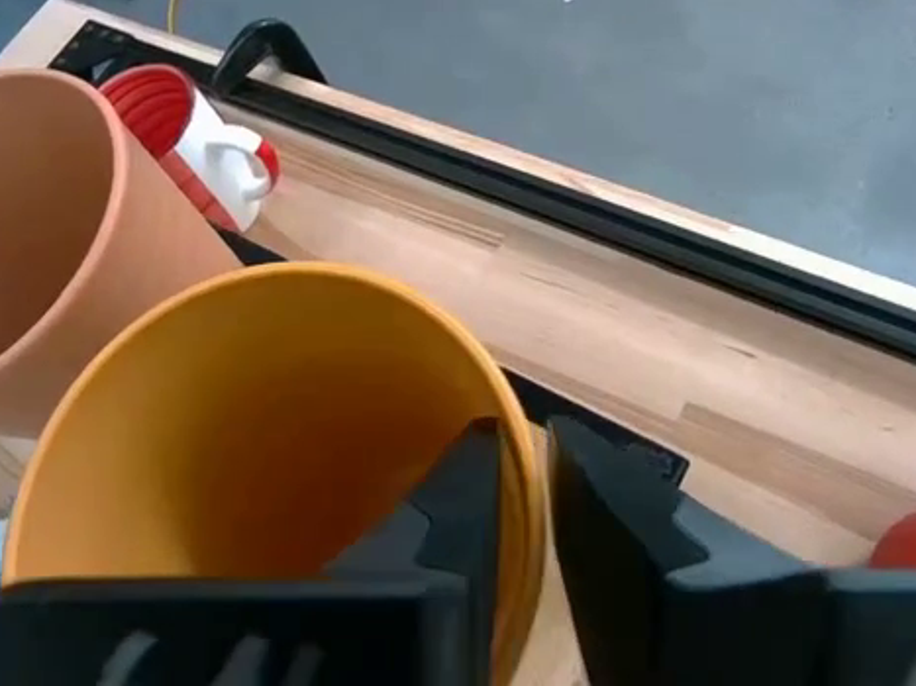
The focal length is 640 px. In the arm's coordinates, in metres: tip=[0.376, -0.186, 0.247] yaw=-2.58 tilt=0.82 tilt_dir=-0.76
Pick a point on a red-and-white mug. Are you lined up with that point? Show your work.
Red-and-white mug: pixel (183, 122)
Going straight down, the gripper lands at: (532, 442)
Offset right in the picture ≈ -0.244 m
Offset up in the picture ≈ 0.264 m
Picture right, in the arm's axes = (cos(yaw), sin(yaw)) = (cos(-2.58), sin(-2.58)) = (-0.846, -0.533)
Picture up, in the arm's axes = (-sin(yaw), cos(yaw)) = (0.533, -0.846)
Move = offset right * picture right + offset up * picture up = -0.244 * (-0.846, -0.533) + 0.264 * (0.533, -0.846) = (0.347, -0.093) m
Goal = tip + move = (0.376, -0.186) + (0.347, -0.093) = (0.723, -0.279) m
Length of the move = sqrt(0.347^2 + (-0.093)^2) = 0.359 m
Lined up (within 0.02 m)? 0.359 >= 0.02, so no
